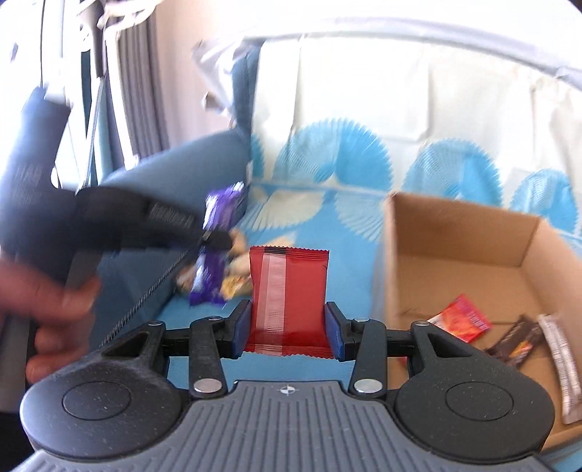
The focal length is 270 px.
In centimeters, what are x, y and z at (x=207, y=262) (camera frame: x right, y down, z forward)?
(-6.8, 1.6, 22.1)

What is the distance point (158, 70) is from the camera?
798 mm

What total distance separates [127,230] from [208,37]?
36.49 inches

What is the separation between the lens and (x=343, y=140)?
1.914 feet

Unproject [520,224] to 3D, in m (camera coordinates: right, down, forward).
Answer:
(0.373, -0.031, 0.319)

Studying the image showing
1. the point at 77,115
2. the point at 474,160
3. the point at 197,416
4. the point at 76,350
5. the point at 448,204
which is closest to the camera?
the point at 197,416

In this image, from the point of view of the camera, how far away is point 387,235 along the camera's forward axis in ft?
0.943

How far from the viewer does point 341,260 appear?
45.7cm

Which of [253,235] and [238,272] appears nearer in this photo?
[238,272]

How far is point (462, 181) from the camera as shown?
21.10 inches

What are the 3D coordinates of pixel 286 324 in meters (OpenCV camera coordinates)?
(-0.001, 0.038, 0.126)

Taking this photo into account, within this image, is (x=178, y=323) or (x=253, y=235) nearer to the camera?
(x=178, y=323)

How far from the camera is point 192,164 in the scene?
46.3 centimetres

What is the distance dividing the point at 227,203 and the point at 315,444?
22.5 centimetres

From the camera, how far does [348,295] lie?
0.385 metres

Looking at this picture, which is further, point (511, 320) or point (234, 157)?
point (234, 157)

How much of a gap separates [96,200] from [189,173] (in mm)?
356

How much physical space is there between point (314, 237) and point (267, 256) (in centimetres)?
37.8

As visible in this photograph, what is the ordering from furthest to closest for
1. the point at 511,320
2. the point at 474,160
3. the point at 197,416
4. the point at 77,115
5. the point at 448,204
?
the point at 77,115 → the point at 474,160 → the point at 448,204 → the point at 511,320 → the point at 197,416

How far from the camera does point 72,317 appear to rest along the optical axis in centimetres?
11.3

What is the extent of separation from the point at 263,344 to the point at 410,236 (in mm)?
347

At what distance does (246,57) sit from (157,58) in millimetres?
497

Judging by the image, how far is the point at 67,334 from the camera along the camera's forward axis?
0.112 m
